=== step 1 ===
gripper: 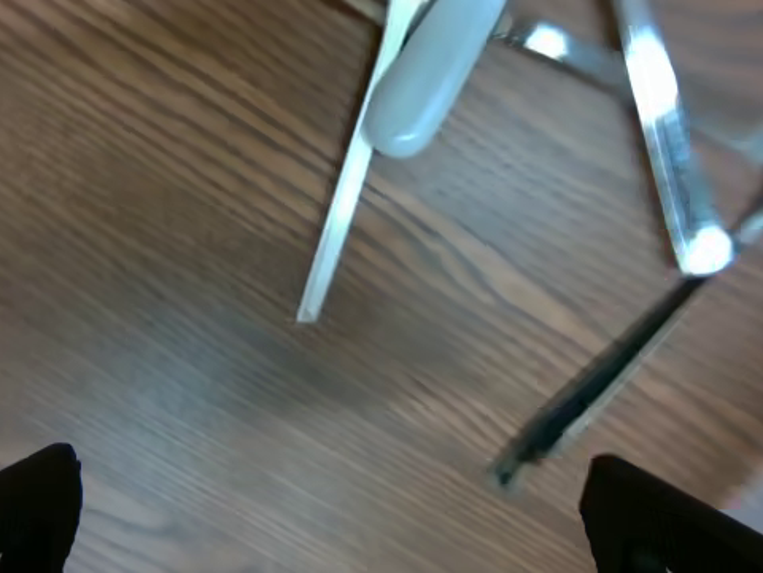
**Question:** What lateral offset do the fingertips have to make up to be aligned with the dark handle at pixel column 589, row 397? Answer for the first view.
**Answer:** Around 9.8 centimetres right.

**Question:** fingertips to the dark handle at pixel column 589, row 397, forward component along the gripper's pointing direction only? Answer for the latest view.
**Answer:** 8.8 centimetres in the pointing direction.

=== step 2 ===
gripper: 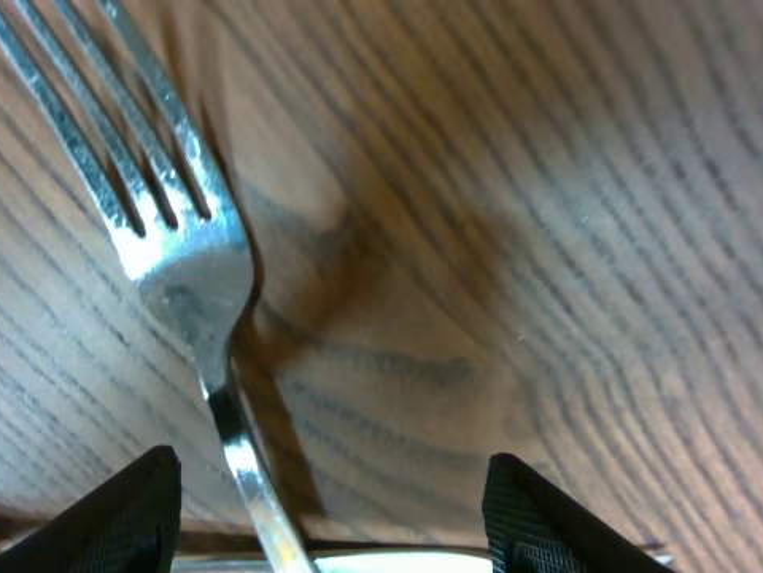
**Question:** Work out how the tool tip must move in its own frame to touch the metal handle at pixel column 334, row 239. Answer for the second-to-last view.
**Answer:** To get to the metal handle at pixel column 334, row 239: 0.0 centimetres right, 0.8 centimetres up and 9.8 centimetres forward.

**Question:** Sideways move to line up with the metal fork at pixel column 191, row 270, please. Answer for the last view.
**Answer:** Looks like 2.7 centimetres left.

